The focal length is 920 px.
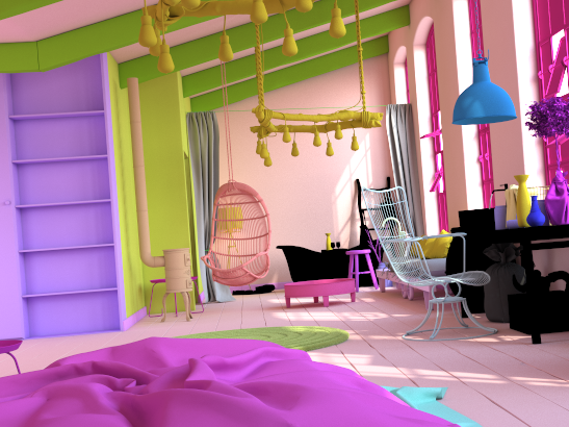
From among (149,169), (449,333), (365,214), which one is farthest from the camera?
(365,214)

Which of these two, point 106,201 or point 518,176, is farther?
point 106,201

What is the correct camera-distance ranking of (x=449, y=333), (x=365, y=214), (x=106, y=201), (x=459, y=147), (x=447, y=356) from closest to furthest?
(x=447, y=356), (x=449, y=333), (x=106, y=201), (x=459, y=147), (x=365, y=214)

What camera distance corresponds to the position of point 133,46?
10.6 meters

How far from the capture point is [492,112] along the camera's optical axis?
23.4ft

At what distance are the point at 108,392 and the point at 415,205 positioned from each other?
10.7 m

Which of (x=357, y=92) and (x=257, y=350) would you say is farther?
(x=357, y=92)

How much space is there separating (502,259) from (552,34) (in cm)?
205

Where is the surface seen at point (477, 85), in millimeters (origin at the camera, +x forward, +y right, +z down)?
(7265, 1541, -1017)

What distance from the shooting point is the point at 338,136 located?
1091cm

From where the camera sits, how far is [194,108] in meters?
15.3

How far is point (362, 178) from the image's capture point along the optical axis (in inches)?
613

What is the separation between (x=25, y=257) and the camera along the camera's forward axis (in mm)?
10154

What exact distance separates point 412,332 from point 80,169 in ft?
14.6

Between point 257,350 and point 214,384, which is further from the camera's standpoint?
point 257,350

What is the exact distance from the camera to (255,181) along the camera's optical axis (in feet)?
50.9

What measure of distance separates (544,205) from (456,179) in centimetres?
456

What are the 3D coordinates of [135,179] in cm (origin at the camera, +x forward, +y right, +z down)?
(1074, -169, -38)

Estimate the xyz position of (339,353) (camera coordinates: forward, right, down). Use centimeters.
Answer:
(669, 40, 102)

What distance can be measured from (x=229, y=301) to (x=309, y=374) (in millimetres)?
10263

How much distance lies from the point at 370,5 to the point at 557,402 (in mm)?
7934

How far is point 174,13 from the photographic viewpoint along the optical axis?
634 cm

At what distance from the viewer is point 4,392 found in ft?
11.2
